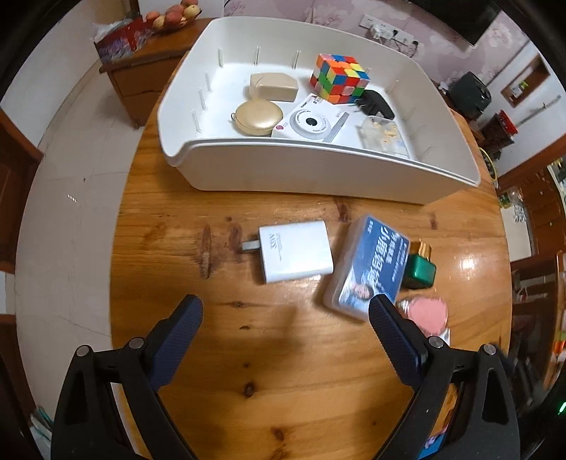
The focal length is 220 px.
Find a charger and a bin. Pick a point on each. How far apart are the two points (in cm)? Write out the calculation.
Charger: at (295, 253), depth ~ 16.4 cm
Bin: at (248, 173), depth ~ 15.8 cm
Offset across the image ~ 7.0 cm
Depth offset = 16.4 - 15.8 = 0.6 cm
Distance = sqrt(offset across the image**2 + depth offset**2) = sqrt(7.0**2 + 0.6**2) = 7.0 cm
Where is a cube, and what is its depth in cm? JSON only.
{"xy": [339, 79], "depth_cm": 20.2}
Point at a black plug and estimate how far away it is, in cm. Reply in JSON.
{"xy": [377, 103], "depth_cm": 23.2}
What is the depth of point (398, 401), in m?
0.168
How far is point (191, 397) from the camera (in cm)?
14.3
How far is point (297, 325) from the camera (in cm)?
17.6
